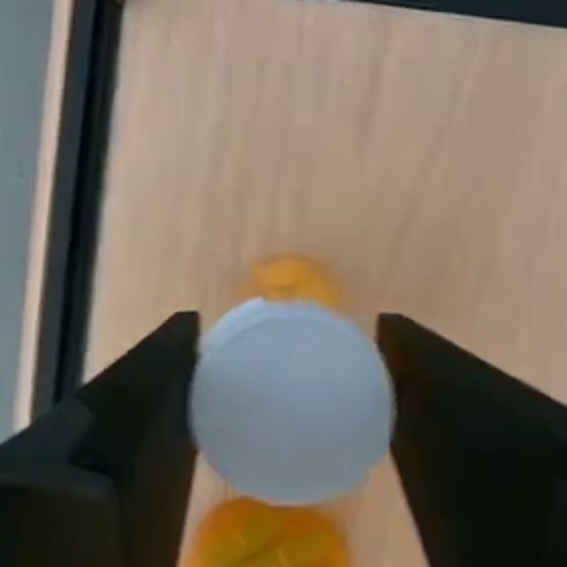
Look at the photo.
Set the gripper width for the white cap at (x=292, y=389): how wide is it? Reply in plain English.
To grasp the white cap at (x=292, y=389), the gripper must open about 1.0 inches.
